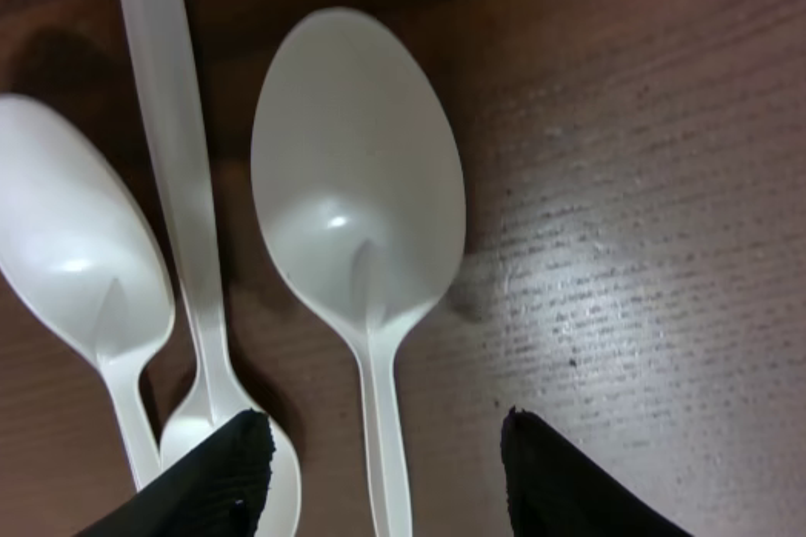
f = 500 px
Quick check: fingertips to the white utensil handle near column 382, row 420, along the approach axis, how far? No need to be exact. about 2 cm
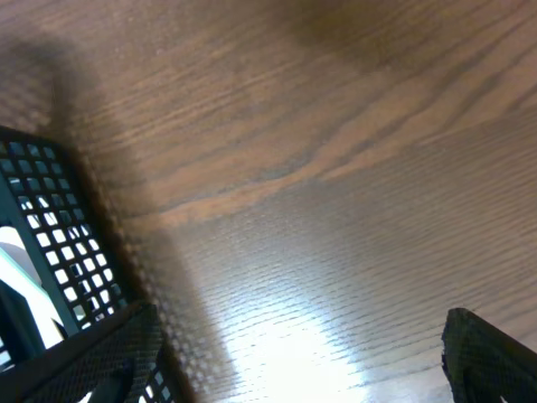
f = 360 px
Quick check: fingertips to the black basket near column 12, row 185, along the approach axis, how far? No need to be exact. about 12 cm
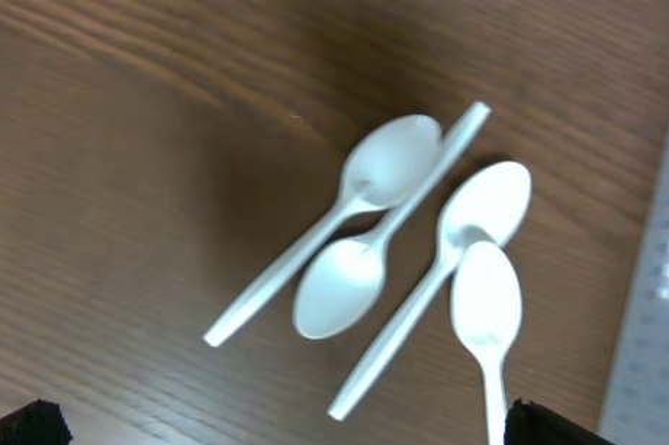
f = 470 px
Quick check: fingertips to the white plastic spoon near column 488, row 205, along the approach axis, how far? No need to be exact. about 17 cm
